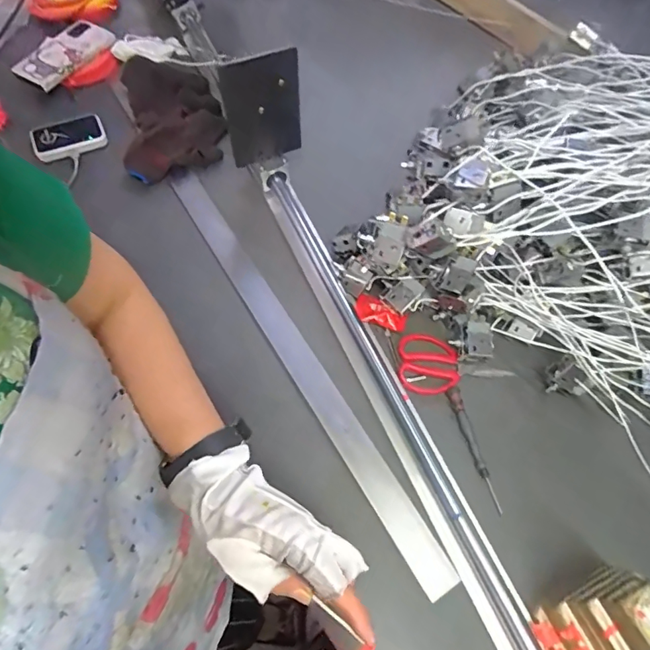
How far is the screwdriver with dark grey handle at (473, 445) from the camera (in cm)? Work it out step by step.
Endpoints: (453, 387), (498, 515)
True size ≈ 15.3 cm
Apparent size = √((498 − 453)² + (515 − 387)²) = 136 px
Focal length ≈ 470 px
Depth = focal length × true size ÷ apparent size = 470 × 15.3 ÷ 136 = 52.9 cm
